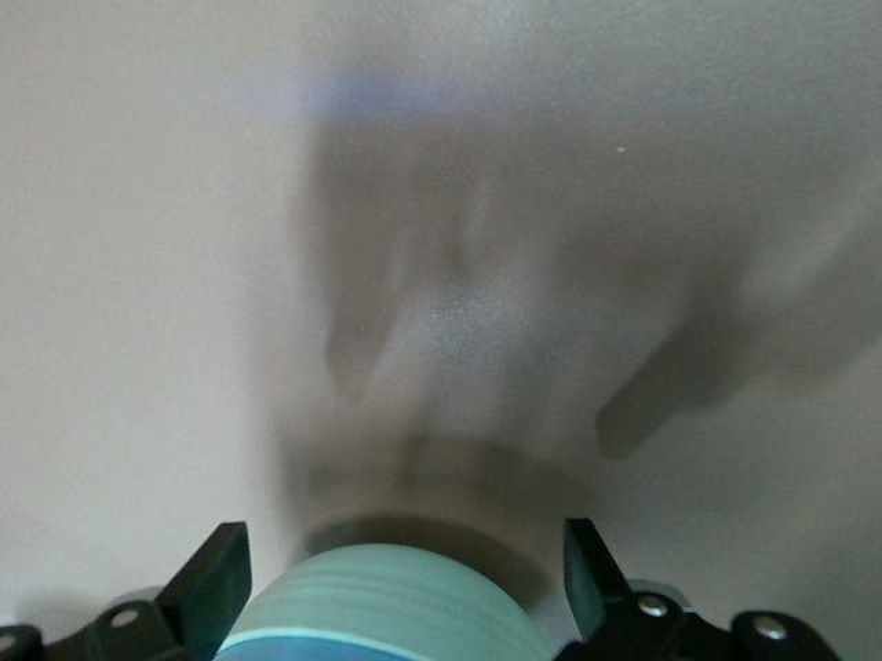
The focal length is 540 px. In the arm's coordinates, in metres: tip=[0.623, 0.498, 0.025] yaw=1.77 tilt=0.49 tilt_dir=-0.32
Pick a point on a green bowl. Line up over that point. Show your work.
Green bowl: pixel (372, 594)
Where the gripper would land: (431, 467)
Gap right in the picture ≈ -0.008 m
Gap up in the picture ≈ -0.016 m
Picture right, in the arm's axes = (cos(yaw), sin(yaw)) = (cos(1.77), sin(1.77)) = (-0.198, 0.980)
Picture up, in the arm's axes = (-sin(yaw), cos(yaw)) = (-0.980, -0.198)
Move = gap right × picture right + gap up × picture up = -0.008 × (-0.198, 0.980) + (-0.016) × (-0.980, -0.198) = (0.017, -0.005) m
Goal = tip + move = (0.623, 0.498) + (0.017, -0.005) = (0.640, 0.493) m
Length of the move = √(0.017² + (-0.005)²) = 0.018 m
Lined up before the move (within 0.02 m)? 0.018 < 0.02, so yes
